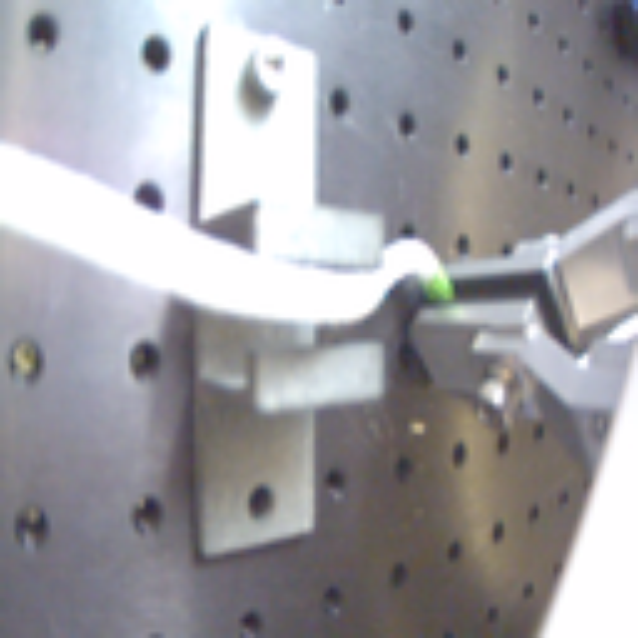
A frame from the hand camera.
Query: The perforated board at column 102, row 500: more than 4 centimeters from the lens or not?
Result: yes
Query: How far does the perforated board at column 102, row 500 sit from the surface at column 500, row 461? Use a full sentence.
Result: Measured in 3D, the distance from the surface at column 500, row 461 to the perforated board at column 102, row 500 is 12.8 centimeters.
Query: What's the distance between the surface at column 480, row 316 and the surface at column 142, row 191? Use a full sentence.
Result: Between the surface at column 480, row 316 and the surface at column 142, row 191, the distance is 7.9 centimeters.
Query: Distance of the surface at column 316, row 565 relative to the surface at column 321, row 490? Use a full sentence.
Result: A string stretched from the surface at column 321, row 490 to the surface at column 316, row 565 would measure 1.5 centimeters.
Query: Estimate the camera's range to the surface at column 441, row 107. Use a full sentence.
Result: From the viewpoint of this photo, the surface at column 441, row 107 is 15.0 centimeters away.
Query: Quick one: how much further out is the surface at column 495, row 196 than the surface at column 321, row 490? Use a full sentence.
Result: The surface at column 495, row 196 sits deeper in the scene than the surface at column 321, row 490, by 4.0 centimeters.
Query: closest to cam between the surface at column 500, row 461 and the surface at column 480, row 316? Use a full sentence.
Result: Measured from the camera, the closer of the surface at column 500, row 461 and the surface at column 480, row 316 is the surface at column 480, row 316.
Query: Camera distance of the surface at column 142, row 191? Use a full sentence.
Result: The surface at column 142, row 191 has a depth from the camera of 11.3 centimeters.
